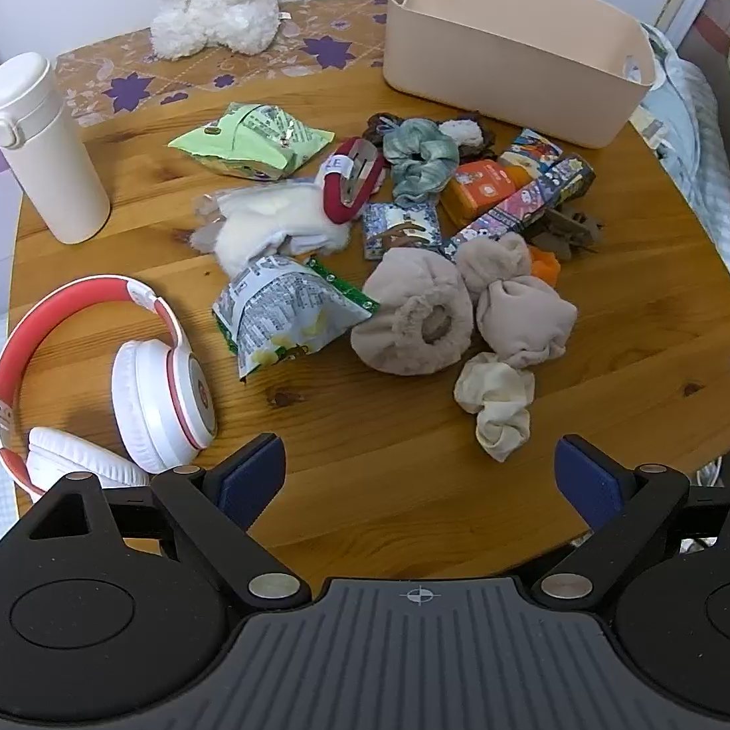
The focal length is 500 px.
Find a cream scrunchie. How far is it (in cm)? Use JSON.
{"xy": [496, 404], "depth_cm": 32.9}
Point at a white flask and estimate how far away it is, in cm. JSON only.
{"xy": [44, 148], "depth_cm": 24.9}
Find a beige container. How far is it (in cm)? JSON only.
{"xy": [509, 48], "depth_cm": 40.2}
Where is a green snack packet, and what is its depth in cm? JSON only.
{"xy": [254, 141], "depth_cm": 37.1}
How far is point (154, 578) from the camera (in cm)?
5.8
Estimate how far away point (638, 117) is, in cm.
63.8
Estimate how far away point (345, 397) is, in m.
0.355
